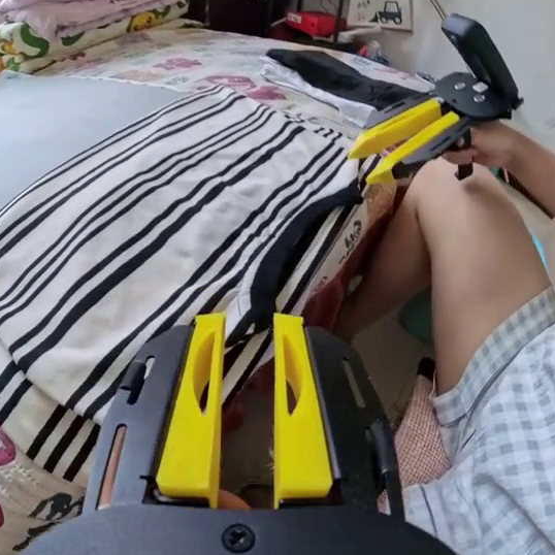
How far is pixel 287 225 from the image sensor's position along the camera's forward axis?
31.3cm

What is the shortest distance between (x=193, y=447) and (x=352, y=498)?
1.62 inches

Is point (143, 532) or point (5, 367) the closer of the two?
point (143, 532)

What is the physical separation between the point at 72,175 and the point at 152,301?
0.260 meters

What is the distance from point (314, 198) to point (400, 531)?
343 mm

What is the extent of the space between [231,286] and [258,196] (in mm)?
132

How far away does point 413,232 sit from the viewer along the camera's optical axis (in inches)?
20.96

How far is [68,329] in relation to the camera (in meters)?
0.212

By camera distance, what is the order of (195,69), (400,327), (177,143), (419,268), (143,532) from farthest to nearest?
(400,327) > (195,69) > (419,268) > (177,143) > (143,532)

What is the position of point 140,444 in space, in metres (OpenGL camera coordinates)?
(-0.035, -0.042, -0.061)

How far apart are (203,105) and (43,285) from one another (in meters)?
0.430

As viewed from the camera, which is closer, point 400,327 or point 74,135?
point 74,135

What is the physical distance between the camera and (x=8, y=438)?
0.147 meters

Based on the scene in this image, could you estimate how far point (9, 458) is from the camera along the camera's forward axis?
0.458 ft

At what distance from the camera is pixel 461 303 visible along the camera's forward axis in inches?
15.31

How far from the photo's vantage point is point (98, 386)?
191mm

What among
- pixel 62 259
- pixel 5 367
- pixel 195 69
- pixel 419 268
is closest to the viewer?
pixel 5 367

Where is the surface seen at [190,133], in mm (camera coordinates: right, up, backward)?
(-131, 230, -418)

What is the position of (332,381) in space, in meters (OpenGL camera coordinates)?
(0.018, -0.032, -0.087)

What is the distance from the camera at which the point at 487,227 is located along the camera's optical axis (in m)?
0.390

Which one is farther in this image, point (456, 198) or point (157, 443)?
point (456, 198)

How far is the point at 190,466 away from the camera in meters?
0.058

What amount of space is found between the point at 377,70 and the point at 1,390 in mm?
1374
